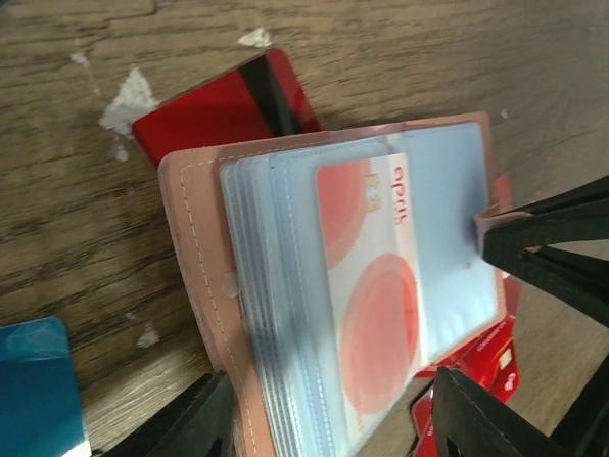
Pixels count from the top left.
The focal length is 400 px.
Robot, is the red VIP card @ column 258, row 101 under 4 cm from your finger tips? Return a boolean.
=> false
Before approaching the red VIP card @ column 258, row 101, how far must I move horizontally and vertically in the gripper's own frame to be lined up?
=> left: 2.2 cm; up: 6.1 cm
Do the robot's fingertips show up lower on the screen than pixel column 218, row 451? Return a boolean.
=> false
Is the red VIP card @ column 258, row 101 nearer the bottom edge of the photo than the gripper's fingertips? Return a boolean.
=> false
